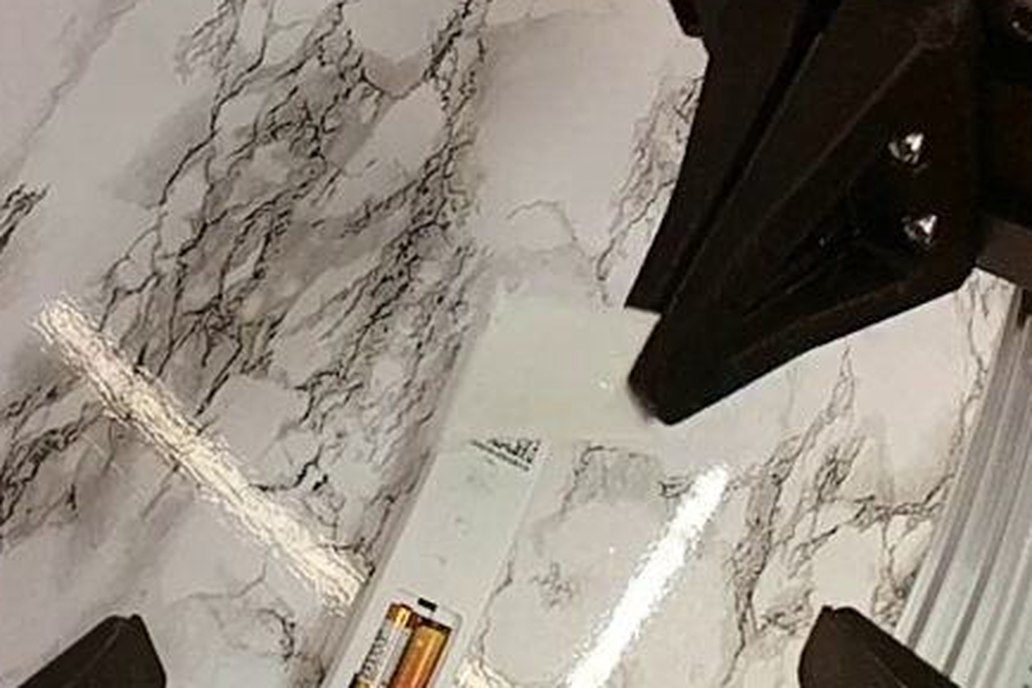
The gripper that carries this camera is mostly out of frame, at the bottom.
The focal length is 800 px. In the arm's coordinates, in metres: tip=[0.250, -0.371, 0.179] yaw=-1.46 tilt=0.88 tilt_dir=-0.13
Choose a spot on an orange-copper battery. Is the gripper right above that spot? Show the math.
Orange-copper battery: at (423, 653)
Spot straight below the gripper: (351, 627)
Error right in the image ≈ 0.022 m
Error up in the image ≈ -0.008 m
Image right, in the arm's axes = (cos(yaw), sin(yaw)) = (cos(-1.46), sin(-1.46)) = (0.111, -0.994)
Image up, in the arm's axes = (-sin(yaw), cos(yaw)) = (0.994, 0.111)
Move = error right × image right + error up × image up = 0.022 × (0.111, -0.994) + (-0.008) × (0.994, 0.111) = (-0.006, -0.023) m
Target = tip + move = (0.250, -0.371) + (-0.006, -0.023) = (0.244, -0.394) m
Distance to move = √((-0.006)² + (-0.023)²) = 0.024 m
Lined up (within 0.02 m)? 0.024 ≥ 0.02, so no
